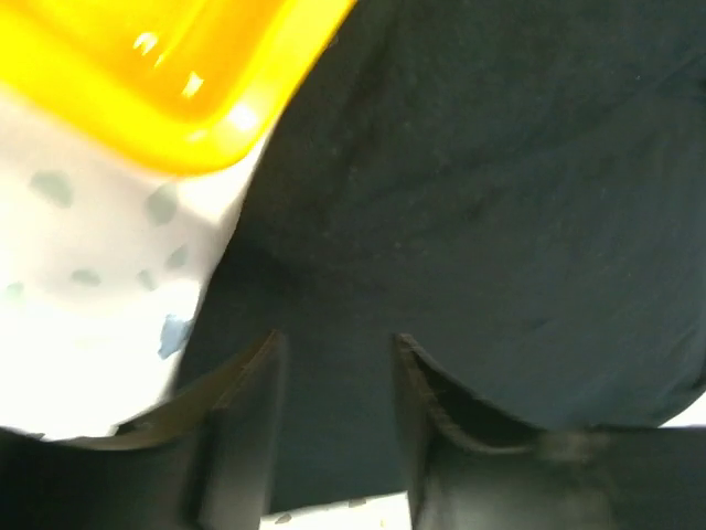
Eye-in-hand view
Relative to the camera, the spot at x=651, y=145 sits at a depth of 12 in.
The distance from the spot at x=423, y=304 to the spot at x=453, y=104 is 4 in.
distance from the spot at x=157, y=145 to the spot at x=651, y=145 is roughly 13 in
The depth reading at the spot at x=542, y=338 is 12 in.
